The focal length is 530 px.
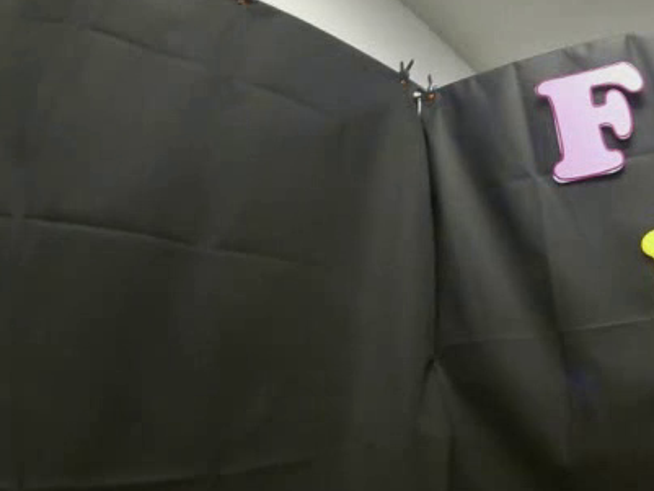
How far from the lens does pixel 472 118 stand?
1355 millimetres

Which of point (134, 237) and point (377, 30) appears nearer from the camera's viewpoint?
point (134, 237)

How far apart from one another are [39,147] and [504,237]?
99.9cm

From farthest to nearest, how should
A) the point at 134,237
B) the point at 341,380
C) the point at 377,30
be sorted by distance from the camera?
the point at 377,30 > the point at 341,380 > the point at 134,237

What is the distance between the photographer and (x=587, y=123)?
43.38 inches

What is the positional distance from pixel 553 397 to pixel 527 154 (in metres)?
0.664

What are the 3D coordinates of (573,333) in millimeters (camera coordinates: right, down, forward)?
(503, 199, 961)

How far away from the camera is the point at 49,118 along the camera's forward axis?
79.2 centimetres

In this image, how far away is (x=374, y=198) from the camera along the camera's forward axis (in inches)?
50.65

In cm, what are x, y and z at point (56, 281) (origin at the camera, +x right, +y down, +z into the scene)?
(-43.0, 4.8, 73.4)

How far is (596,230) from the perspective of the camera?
1000mm

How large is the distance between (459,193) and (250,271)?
0.615 meters

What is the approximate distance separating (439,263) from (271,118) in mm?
573

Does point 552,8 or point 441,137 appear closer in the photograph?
point 441,137

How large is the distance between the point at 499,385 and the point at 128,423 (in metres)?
0.764

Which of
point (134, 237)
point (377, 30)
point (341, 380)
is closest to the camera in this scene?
point (134, 237)

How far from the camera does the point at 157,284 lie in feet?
2.773

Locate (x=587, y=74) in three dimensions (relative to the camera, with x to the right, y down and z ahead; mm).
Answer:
(635, -524, 1139)

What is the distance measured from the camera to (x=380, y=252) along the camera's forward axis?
122.2cm

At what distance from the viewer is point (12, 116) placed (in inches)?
29.17

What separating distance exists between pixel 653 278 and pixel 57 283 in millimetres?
1078

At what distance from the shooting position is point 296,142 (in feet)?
3.856

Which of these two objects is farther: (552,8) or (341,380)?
(552,8)
